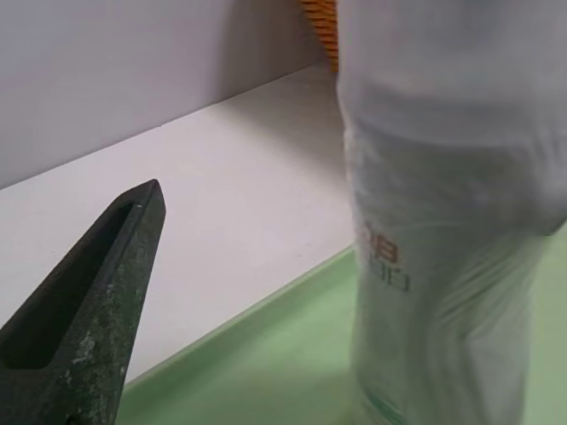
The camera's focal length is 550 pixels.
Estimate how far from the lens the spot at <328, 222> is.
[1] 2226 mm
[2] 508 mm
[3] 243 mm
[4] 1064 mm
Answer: 3
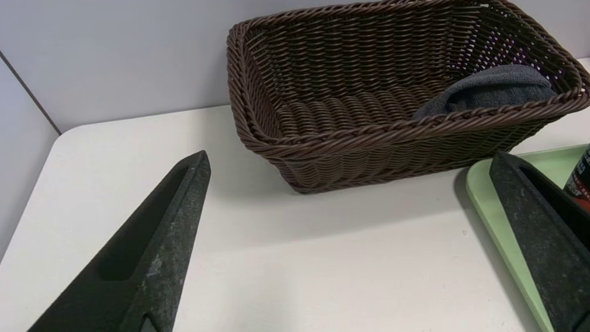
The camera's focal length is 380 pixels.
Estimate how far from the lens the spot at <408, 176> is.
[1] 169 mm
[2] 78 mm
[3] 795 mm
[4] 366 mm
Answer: 4
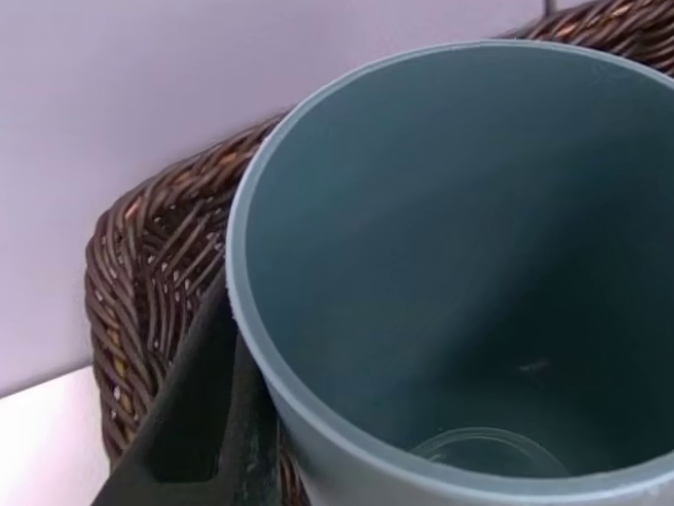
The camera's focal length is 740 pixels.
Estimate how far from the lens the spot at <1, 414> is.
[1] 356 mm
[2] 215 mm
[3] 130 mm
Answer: 1
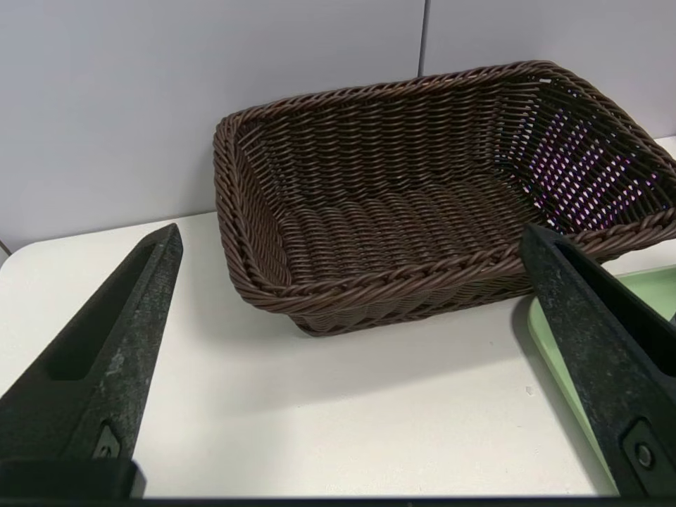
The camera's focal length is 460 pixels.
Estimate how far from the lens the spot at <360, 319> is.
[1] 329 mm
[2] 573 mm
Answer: 1
